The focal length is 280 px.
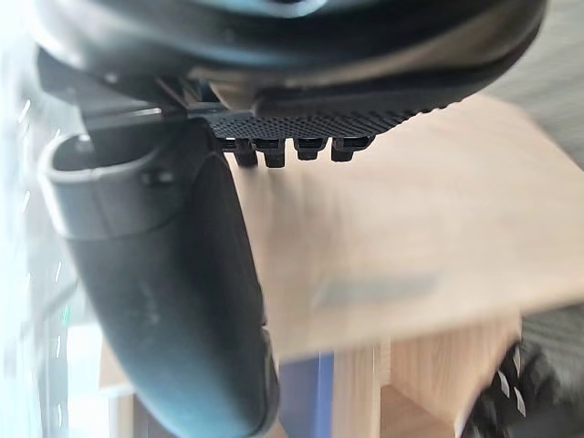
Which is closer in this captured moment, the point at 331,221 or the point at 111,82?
the point at 111,82

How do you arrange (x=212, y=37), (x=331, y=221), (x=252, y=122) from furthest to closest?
(x=331, y=221), (x=252, y=122), (x=212, y=37)

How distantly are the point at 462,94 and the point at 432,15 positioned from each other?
23 millimetres

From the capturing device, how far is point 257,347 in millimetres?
76

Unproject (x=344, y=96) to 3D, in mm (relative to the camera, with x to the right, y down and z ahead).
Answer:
(9, -23, 51)

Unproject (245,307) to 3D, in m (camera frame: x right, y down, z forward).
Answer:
(-0.013, 0.021, 0.068)

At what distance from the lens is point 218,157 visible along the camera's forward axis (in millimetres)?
61

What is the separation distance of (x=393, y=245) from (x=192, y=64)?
0.157 metres

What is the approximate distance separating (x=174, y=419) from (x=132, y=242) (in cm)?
4.8

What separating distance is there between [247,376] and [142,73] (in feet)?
0.234

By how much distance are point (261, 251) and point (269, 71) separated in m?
0.111

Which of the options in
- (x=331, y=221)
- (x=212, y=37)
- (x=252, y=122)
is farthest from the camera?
(x=331, y=221)

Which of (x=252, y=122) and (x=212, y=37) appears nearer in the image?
(x=212, y=37)

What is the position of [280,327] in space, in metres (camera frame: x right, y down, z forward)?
(-0.008, 0.054, 0.139)

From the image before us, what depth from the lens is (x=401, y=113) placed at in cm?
6.5

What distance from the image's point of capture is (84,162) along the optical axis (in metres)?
0.047

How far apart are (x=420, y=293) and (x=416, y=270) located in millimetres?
14

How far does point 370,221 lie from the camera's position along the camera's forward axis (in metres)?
0.173

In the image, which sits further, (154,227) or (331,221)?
(331,221)

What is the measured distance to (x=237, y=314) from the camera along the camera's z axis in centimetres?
6.5

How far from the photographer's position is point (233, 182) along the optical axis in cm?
6.8

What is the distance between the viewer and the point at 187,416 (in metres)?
0.066

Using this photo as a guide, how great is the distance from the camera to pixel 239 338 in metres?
0.067
